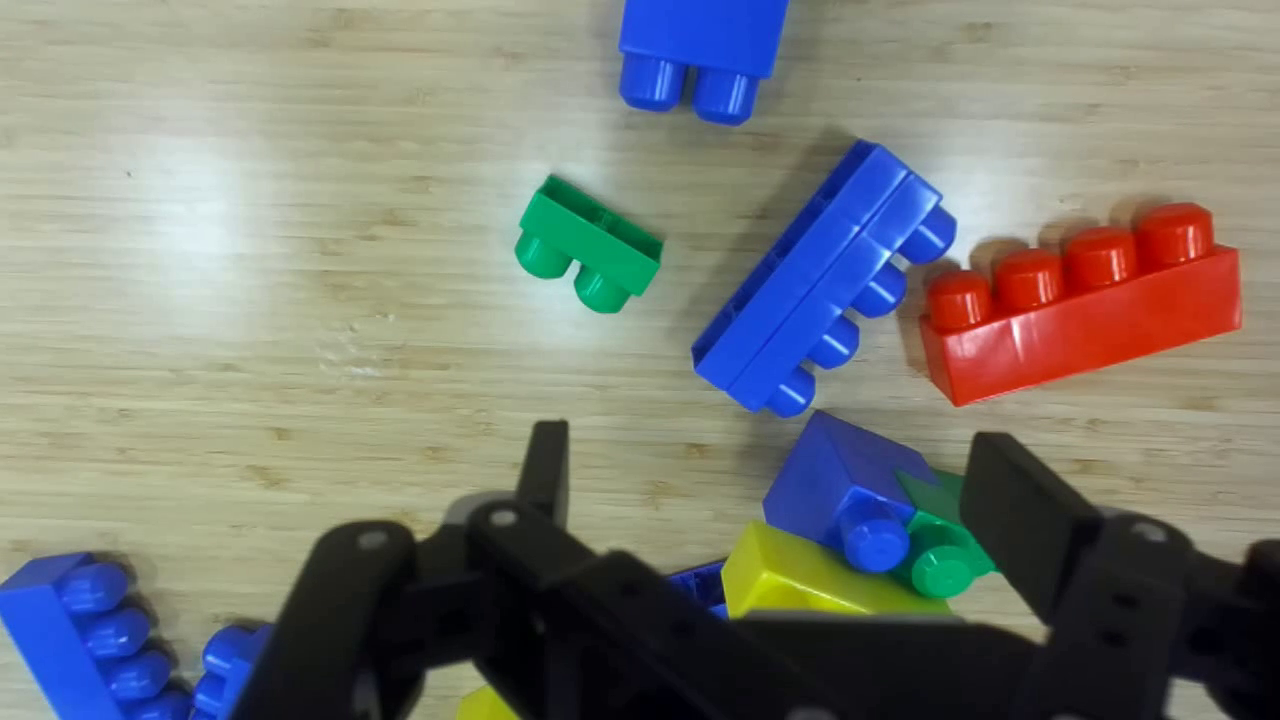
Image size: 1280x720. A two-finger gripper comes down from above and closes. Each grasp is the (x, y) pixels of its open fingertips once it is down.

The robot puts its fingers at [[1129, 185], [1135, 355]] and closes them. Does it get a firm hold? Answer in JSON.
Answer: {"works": true}

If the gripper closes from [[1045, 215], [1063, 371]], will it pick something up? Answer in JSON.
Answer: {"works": true}

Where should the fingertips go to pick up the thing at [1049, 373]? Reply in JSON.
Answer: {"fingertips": [[899, 358], [1037, 219]]}

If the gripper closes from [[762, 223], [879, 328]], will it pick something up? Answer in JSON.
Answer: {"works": true}

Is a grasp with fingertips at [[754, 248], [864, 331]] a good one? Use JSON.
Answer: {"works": true}

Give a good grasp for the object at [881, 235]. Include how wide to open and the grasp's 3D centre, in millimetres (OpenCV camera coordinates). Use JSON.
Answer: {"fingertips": [[751, 237], [876, 330]], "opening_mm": 78, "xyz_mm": [83, -37, 349]}

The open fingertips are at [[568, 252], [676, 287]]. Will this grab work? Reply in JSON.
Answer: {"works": false, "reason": "finger_hits_object"}

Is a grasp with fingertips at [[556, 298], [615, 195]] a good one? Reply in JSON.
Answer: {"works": true}

